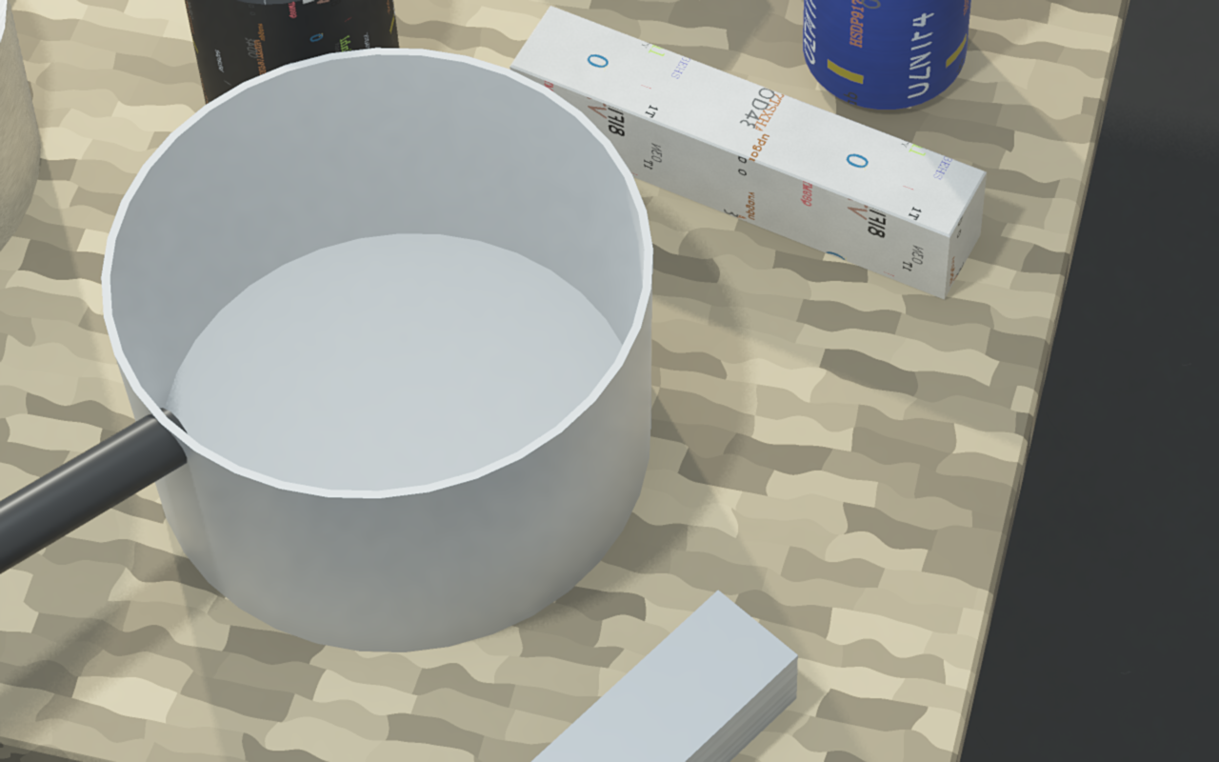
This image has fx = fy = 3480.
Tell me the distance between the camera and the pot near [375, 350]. 1.37 m.
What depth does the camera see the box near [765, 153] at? 1.37 m.
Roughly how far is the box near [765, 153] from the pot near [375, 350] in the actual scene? 0.17 m.
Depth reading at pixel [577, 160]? 1.32 m.
